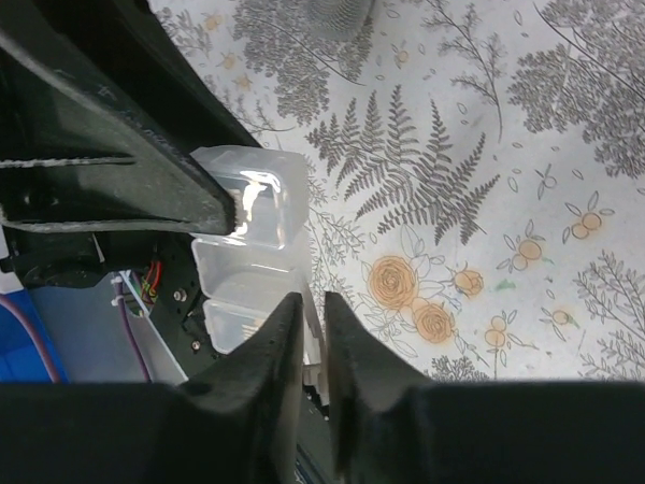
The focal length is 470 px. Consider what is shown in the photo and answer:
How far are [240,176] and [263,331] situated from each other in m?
0.057

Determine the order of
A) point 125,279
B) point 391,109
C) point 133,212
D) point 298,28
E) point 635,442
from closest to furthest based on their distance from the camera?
point 635,442 < point 133,212 < point 391,109 < point 298,28 < point 125,279

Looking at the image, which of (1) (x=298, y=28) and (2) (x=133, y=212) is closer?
(2) (x=133, y=212)

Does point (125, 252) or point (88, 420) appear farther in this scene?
point (125, 252)

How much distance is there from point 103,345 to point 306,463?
34.4 cm

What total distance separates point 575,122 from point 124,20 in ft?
0.775

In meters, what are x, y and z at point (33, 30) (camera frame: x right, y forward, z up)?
(-0.081, 0.129, 0.060)

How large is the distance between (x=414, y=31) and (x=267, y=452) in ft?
1.018

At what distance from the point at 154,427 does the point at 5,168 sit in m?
0.152

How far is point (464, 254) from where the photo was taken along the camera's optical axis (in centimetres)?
30.7

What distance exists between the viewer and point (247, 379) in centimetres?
7.8

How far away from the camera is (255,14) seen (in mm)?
404

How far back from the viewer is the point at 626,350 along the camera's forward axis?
256 millimetres

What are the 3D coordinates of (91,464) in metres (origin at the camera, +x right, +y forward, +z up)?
(-0.015, 0.031, -0.015)

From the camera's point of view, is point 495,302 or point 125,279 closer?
point 495,302

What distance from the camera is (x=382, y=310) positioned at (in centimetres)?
34.8

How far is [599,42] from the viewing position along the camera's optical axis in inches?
9.97

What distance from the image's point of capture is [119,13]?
0.155 m

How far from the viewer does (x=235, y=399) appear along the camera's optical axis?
66 millimetres

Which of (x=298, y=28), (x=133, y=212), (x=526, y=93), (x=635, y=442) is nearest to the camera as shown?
(x=635, y=442)

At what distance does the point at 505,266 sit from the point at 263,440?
0.256 metres

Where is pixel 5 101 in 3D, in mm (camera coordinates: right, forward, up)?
(-101, 145, 45)

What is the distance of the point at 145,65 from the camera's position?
16.0cm
